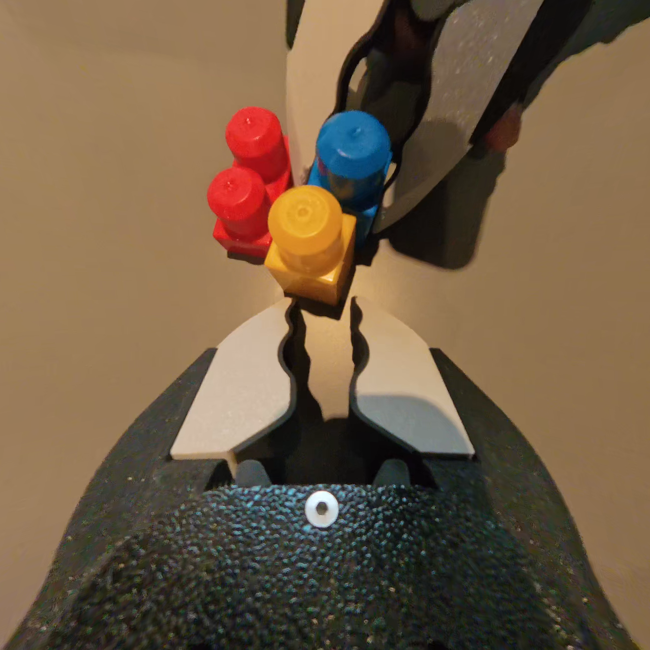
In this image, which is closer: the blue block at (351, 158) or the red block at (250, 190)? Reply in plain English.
Comparing the blue block at (351, 158) and the red block at (250, 190), the smaller distance from the camera belongs to the blue block.
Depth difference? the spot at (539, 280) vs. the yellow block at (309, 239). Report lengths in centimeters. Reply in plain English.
How much farther the spot at (539, 280) is than the yellow block at (309, 239) from the camera: 4.9cm.
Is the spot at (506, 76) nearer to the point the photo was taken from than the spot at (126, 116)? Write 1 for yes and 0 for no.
1
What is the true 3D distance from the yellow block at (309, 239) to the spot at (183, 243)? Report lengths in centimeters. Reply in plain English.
The estimated distance from the spot at (183, 243) to the yellow block at (309, 239) is 10.4cm.
